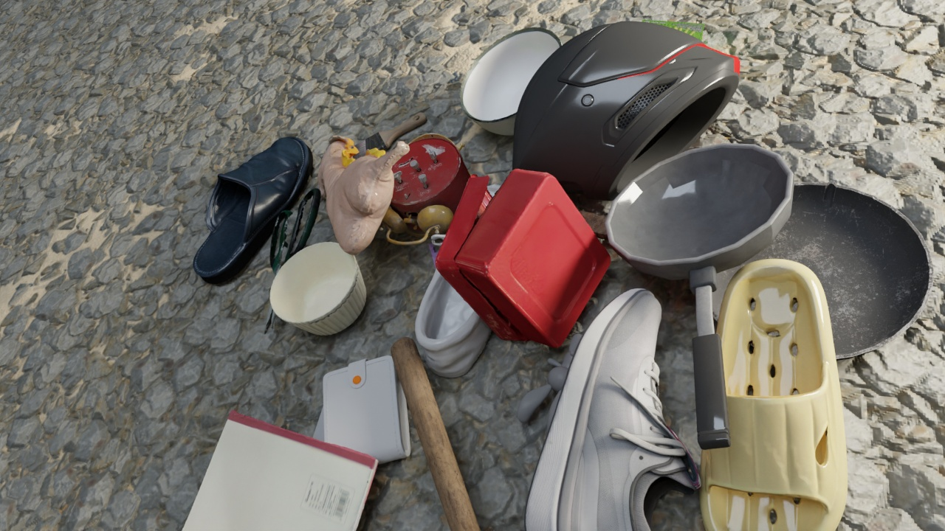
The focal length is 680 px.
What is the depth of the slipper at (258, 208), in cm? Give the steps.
Edges: (297, 137), (195, 272)
Real size across the line of sight ~ 24.5 cm
Size in pixels = sqrt((297 - 195)**2 + (272 - 137)**2) = 169 px
Depth = focal length * real size / size in pixels = 680 * 24.5 / 169 = 98.6 cm
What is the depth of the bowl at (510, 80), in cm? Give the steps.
Edges: (540, 27), (485, 130)
Real size across the line of sight ~ 15.5 cm
Size in pixels = sqrt((540 - 485)**2 + (130 - 27)**2) = 117 px
Depth = focal length * real size / size in pixels = 680 * 15.5 / 117 = 90.1 cm
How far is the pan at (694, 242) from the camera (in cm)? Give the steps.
Edges: (779, 155), (702, 448)
Real size across the line of sight ~ 26.9 cm
Size in pixels = sqrt((779 - 702)**2 + (448 - 155)**2) = 303 px
Depth = focal length * real size / size in pixels = 680 * 26.9 / 303 = 60.4 cm
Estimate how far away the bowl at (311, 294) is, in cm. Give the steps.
Edges: (269, 290), (366, 289)
Real size across the line of sight ~ 11.8 cm
Size in pixels = sqrt((366 - 269)**2 + (290 - 289)**2) = 97 px
Depth = focal length * real size / size in pixels = 680 * 11.8 / 97 = 82.7 cm
